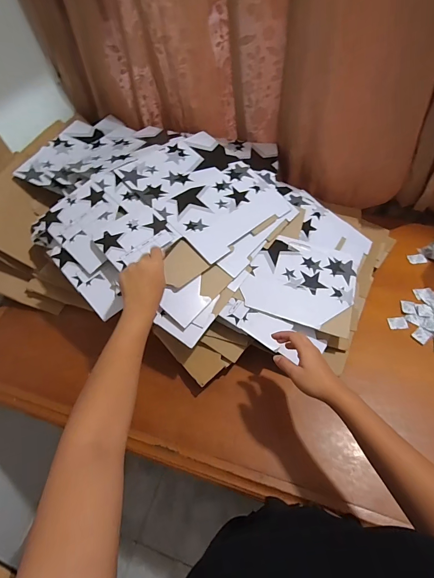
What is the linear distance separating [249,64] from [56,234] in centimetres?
58.9

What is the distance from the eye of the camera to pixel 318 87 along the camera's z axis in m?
0.678

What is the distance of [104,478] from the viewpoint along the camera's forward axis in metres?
0.295

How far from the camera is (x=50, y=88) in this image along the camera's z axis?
88.6cm

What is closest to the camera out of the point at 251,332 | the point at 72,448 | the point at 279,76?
the point at 72,448

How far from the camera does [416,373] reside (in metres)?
0.622

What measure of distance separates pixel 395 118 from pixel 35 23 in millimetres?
887

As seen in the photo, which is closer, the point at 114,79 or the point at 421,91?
the point at 421,91

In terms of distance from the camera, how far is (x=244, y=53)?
28.13 inches

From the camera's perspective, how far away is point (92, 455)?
0.312 m

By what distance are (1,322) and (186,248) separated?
21.54 inches

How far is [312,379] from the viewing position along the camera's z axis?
1.473 ft

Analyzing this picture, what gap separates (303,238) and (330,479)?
1.634 feet

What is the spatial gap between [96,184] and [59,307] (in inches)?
13.22

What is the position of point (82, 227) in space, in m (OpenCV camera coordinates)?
(-0.281, -0.130, 0.661)

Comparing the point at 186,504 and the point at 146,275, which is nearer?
the point at 146,275

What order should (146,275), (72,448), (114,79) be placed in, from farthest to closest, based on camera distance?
(114,79), (146,275), (72,448)

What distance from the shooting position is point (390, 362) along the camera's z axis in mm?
644

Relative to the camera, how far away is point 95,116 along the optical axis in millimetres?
980

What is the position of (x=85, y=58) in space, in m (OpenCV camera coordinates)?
(-0.343, -0.602, 0.821)

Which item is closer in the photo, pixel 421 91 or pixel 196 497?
pixel 421 91

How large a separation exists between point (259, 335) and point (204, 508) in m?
0.916

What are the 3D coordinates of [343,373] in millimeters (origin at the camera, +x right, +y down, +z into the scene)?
(259, 174, 631)
